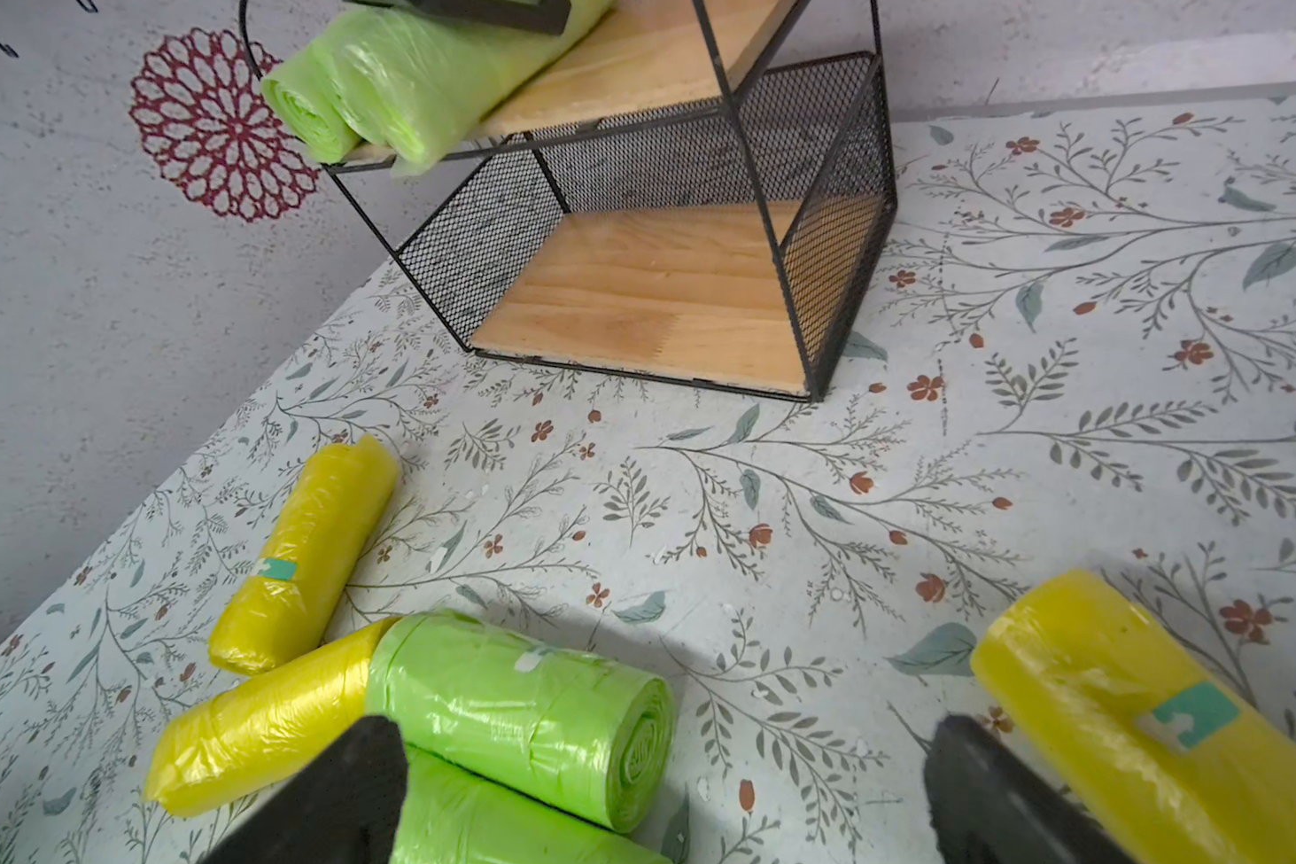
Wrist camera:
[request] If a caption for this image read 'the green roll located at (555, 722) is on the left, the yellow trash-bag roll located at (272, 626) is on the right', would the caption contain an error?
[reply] Yes.
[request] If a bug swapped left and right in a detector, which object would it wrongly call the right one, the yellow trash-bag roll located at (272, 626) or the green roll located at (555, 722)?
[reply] The yellow trash-bag roll.
